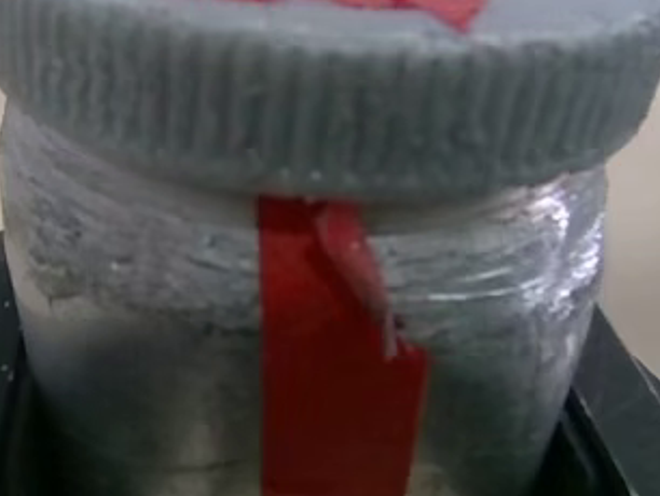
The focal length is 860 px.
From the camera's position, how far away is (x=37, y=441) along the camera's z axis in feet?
0.215

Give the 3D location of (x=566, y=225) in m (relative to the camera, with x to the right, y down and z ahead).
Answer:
(0.016, -0.002, 0.061)

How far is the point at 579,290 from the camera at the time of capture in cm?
6.3

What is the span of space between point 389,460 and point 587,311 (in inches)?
0.73

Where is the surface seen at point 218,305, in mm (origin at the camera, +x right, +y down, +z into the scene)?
(-7, 4, 54)

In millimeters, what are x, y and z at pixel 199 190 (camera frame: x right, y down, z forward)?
(-8, -4, 53)

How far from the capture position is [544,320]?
0.061 metres

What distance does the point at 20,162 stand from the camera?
5.7 centimetres

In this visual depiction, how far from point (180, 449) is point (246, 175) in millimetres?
20

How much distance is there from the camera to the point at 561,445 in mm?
67

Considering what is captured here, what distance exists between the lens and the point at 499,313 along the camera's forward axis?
0.192 ft

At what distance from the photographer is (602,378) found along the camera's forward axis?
0.071m

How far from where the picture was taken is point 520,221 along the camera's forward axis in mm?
59

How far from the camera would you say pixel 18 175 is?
2.27 inches
